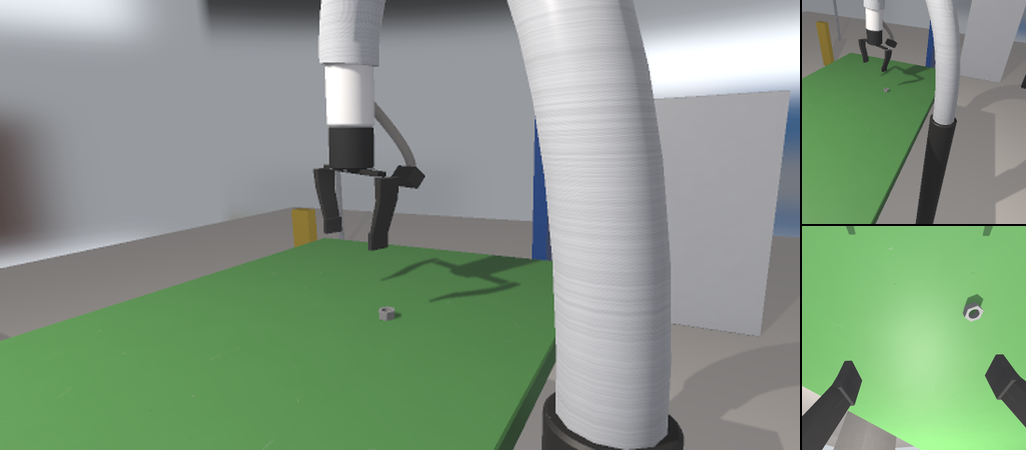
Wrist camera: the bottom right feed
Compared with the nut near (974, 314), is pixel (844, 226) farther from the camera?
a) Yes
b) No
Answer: b
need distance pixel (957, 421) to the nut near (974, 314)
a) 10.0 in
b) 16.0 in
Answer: b
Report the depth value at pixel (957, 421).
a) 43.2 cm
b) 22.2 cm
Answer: a
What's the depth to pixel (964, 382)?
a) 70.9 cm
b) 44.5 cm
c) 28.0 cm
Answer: c
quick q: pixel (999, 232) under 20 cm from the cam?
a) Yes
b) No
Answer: a
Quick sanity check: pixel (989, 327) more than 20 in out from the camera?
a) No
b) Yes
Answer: a
